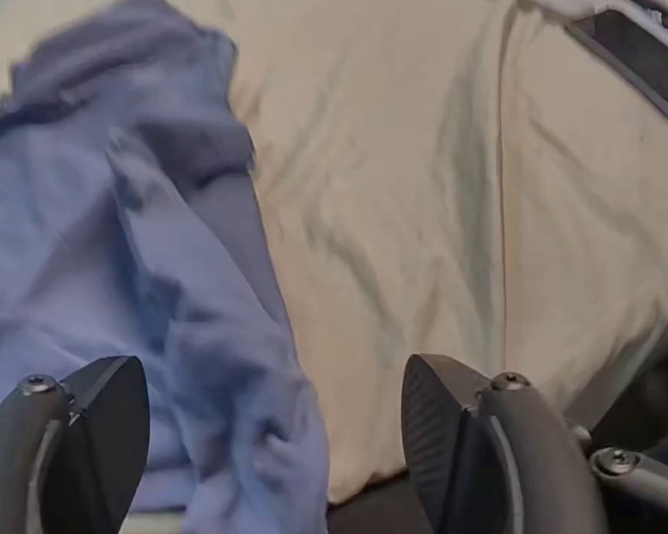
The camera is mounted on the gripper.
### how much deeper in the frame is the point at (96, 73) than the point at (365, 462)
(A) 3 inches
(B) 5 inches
B

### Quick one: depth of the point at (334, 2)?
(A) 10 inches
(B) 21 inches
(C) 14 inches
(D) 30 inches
C

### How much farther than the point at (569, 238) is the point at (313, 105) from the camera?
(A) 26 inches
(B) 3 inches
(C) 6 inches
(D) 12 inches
B

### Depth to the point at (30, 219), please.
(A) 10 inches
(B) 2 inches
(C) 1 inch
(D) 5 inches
A

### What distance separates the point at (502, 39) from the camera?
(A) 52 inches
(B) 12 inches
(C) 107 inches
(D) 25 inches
B

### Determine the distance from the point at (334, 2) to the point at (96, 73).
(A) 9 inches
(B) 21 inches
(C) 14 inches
A

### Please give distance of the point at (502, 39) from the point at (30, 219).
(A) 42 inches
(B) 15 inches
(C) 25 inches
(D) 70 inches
B

